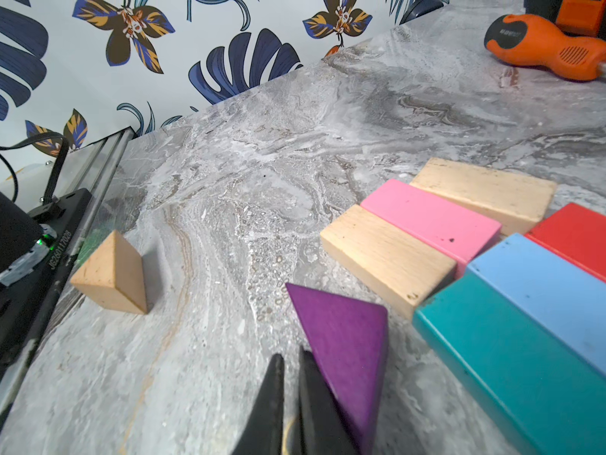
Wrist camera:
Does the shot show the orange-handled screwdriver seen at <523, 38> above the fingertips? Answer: Yep
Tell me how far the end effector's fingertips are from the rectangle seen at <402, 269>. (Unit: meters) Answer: 0.059 m
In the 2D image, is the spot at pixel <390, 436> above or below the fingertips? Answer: Below
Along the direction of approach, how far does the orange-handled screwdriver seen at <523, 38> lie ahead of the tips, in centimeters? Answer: 20.2 cm
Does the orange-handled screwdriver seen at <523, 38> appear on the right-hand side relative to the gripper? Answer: Yep
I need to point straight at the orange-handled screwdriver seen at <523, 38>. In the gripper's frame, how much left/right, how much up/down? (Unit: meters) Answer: 0.197 m right, 0.122 m up
